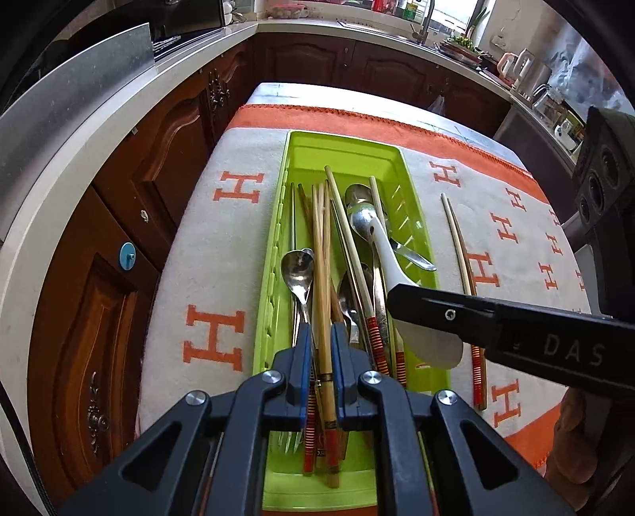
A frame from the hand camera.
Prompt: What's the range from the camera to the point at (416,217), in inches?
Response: 7.3

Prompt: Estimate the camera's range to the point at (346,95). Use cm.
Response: 37.9

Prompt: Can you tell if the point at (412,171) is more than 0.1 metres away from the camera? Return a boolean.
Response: true

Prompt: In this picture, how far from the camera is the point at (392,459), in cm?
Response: 4.3

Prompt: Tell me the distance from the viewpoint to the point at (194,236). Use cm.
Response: 19.7

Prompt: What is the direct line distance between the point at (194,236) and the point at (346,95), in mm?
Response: 390

